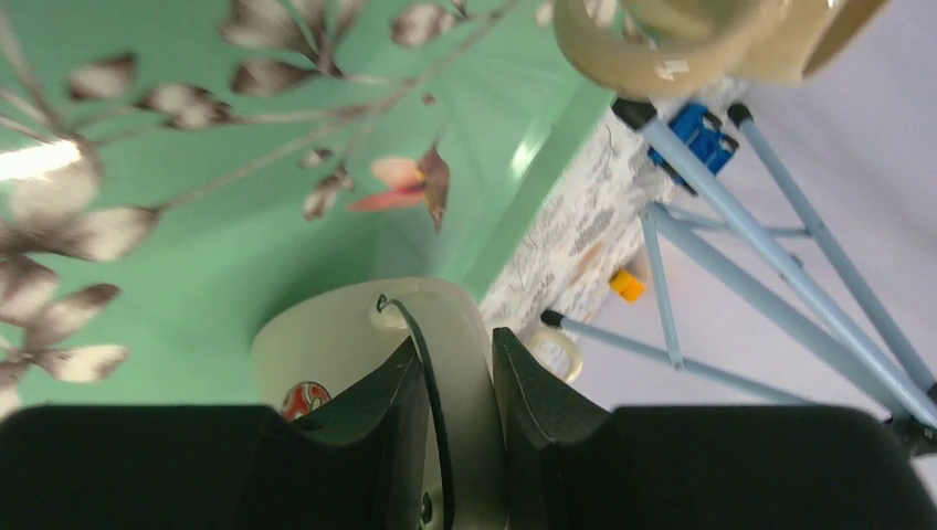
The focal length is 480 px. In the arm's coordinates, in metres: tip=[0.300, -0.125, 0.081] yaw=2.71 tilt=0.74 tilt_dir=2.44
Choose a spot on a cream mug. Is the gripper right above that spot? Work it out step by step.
Cream mug: pixel (769, 41)
Spot straight below the gripper: (341, 198)
Gap right in the picture ≈ 0.099 m
Gap up in the picture ≈ 0.060 m
Picture right, in the arm's axes = (cos(yaw), sin(yaw)) = (cos(2.71), sin(2.71)) = (-0.908, 0.418)
Picture up, in the arm's axes = (-sin(yaw), cos(yaw)) = (-0.418, -0.908)
Move = gap right × picture right + gap up × picture up = 0.099 × (-0.908, 0.418) + 0.060 × (-0.418, -0.908) = (-0.115, -0.013) m
Goal = tip + move = (0.300, -0.125) + (-0.115, -0.013) = (0.185, -0.138) m
Distance to move = √((-0.115)² + (-0.013)²) = 0.116 m
Lined up (within 0.02 m)? 0.116 ≥ 0.02, so no
